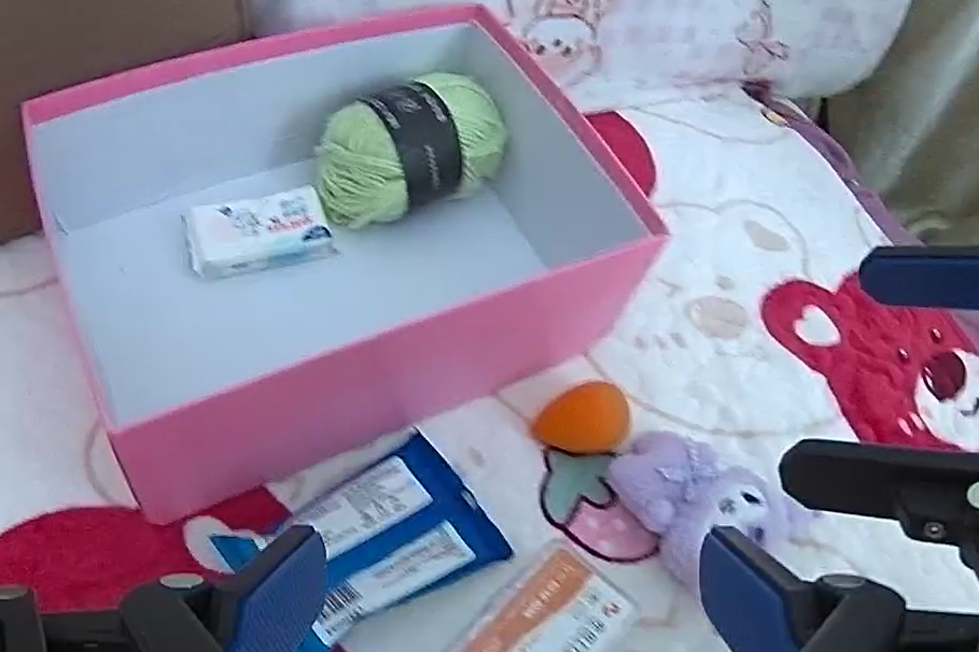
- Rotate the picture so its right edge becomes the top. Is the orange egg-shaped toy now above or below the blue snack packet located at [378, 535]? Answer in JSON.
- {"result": "above"}
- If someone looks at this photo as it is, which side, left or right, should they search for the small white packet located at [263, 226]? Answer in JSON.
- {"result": "left"}
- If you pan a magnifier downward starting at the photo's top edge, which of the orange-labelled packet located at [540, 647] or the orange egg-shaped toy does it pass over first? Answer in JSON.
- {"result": "the orange egg-shaped toy"}
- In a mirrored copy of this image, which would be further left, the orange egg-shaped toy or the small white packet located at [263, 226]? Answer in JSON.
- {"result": "the orange egg-shaped toy"}
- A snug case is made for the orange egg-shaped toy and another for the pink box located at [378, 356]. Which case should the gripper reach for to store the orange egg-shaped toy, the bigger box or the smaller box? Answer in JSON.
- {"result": "the smaller box"}
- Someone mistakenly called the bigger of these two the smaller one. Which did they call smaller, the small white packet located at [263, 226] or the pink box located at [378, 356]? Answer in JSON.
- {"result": "the pink box"}
